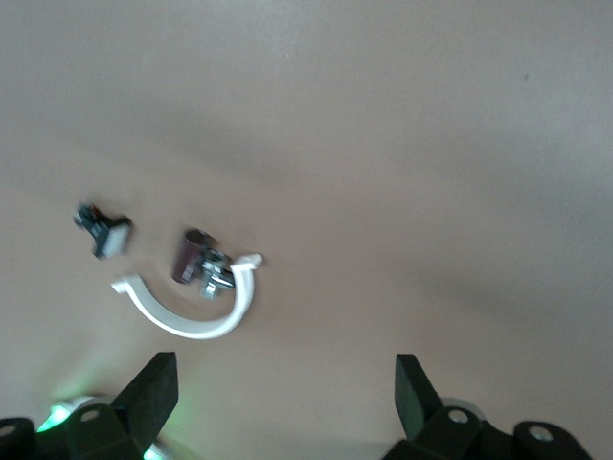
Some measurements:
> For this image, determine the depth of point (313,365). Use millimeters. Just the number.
472
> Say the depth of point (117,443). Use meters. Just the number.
0.086
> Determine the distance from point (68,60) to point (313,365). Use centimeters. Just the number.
43.9
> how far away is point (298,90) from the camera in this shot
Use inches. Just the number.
13.6
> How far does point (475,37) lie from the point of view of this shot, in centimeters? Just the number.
30.0
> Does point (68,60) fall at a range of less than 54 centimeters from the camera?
yes
